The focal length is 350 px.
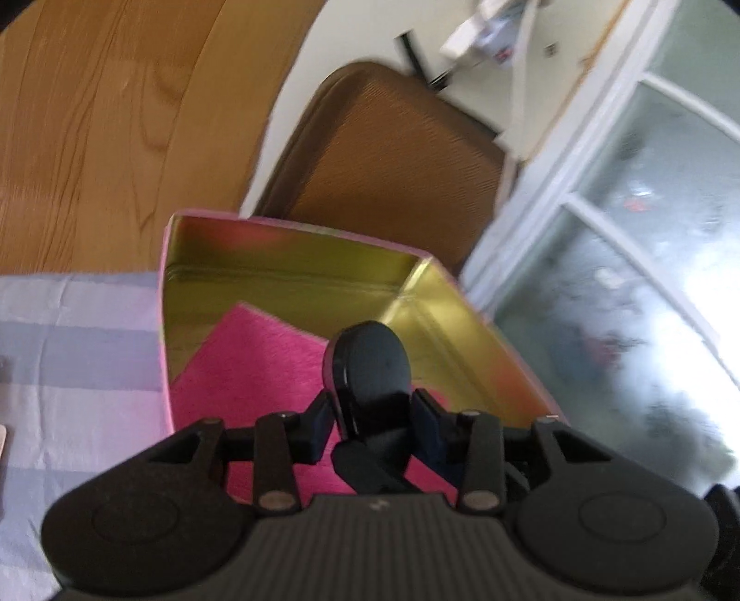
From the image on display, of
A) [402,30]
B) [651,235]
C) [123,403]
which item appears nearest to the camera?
[123,403]

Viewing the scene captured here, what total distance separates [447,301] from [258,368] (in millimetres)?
228

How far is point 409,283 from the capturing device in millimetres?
423

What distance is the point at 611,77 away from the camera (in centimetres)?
34.3

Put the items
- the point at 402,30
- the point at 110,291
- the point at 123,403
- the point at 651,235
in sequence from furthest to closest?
the point at 651,235 > the point at 402,30 > the point at 110,291 > the point at 123,403

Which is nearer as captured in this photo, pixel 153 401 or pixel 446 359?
pixel 153 401

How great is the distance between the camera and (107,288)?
0.226 metres

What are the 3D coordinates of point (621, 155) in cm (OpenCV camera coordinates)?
(35.8, -23.9, 37.2)

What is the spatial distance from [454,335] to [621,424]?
0.287m

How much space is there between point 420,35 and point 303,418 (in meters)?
0.366

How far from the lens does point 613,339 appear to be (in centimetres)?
39.7

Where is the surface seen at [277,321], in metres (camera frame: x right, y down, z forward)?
(-0.087, 0.003, 0.289)

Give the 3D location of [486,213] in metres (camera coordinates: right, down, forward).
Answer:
(0.163, -0.156, 0.488)

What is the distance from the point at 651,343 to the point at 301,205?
0.469m

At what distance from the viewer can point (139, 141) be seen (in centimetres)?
21.9

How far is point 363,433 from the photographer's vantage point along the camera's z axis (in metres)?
0.122

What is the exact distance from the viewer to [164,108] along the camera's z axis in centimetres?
21.2

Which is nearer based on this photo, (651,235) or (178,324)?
(178,324)

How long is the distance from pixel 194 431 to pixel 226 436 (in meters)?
0.010

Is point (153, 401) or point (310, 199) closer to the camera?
point (153, 401)

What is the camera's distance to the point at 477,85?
0.338m

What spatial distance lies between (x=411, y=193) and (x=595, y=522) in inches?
15.43

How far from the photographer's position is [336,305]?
0.369 metres
